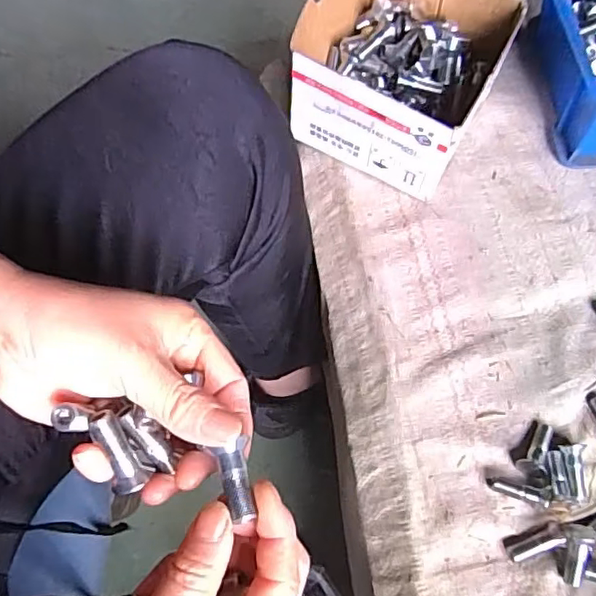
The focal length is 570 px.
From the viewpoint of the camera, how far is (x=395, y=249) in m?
0.44

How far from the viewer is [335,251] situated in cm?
45.0

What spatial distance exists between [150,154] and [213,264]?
0.07 metres

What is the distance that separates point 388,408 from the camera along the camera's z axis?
37.9 cm

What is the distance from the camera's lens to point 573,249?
0.45 m

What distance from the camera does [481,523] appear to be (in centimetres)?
35.0

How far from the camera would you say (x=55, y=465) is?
40.2 centimetres

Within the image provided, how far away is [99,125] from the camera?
1.090 ft

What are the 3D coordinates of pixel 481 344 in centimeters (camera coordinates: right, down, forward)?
(13.4, 3.4, 41.0)

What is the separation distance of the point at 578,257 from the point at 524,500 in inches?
7.87

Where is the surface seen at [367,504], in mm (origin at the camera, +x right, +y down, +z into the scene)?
(47, 139, 374)

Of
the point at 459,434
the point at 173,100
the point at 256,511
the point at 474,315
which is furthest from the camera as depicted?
the point at 474,315

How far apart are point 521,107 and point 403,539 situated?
38.9 cm

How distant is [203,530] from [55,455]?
8.63 inches

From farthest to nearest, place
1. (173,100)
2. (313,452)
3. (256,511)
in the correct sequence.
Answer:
(313,452), (173,100), (256,511)

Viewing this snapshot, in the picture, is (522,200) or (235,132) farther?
(522,200)

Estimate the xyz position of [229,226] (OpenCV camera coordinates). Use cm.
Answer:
(-4.1, -4.3, 35.4)

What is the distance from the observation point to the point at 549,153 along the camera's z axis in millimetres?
495

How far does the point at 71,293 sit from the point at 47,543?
1.053ft

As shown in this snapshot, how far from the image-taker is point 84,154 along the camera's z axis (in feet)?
1.09

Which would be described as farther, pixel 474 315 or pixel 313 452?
pixel 313 452

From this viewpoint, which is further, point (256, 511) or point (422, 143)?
point (422, 143)

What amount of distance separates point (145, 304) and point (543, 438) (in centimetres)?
27.0
